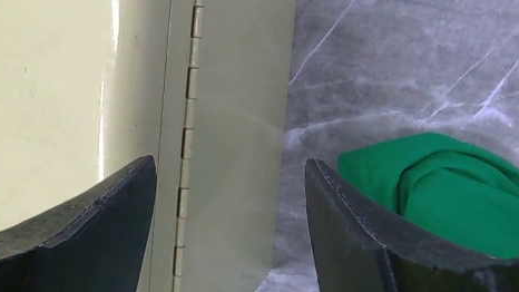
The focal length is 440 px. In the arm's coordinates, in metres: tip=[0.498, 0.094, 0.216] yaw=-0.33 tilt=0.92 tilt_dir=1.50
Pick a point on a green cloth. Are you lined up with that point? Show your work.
Green cloth: pixel (443, 183)
Going straight down, the gripper lands at: (322, 139)
Offset right in the image: about 0.081 m
Offset up in the image: about -0.024 m
Image right, in the arm's axes = (cos(yaw), sin(yaw)) = (cos(-0.33), sin(-0.33)) = (0.946, -0.324)
Image up, in the arm's axes = (-sin(yaw), cos(yaw)) = (0.324, 0.946)
Move = offset right * image right + offset up * image up = 0.081 * (0.946, -0.324) + (-0.024) * (0.324, 0.946) = (0.069, -0.049) m
Target = tip + move = (0.498, 0.094) + (0.069, -0.049) = (0.567, 0.045) m
Distance to move = sqrt(0.069^2 + (-0.049)^2) = 0.085 m
Lined up (within 0.02 m)? 0.085 >= 0.02, so no
